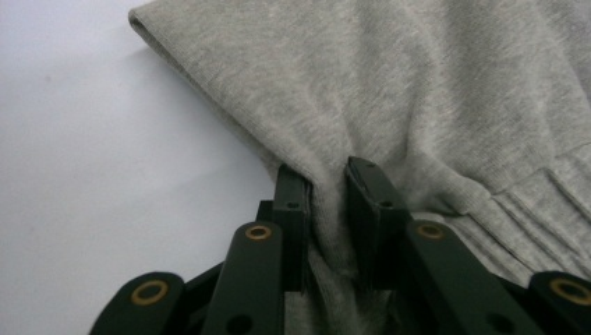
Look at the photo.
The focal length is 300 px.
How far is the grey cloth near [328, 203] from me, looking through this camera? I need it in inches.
3.1in

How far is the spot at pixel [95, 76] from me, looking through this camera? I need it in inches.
4.7in

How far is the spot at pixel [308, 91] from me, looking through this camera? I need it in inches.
3.5in

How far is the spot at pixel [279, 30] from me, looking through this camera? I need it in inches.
3.7in

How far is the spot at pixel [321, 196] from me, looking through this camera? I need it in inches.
3.1in

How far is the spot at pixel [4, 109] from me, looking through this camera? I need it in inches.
4.3in

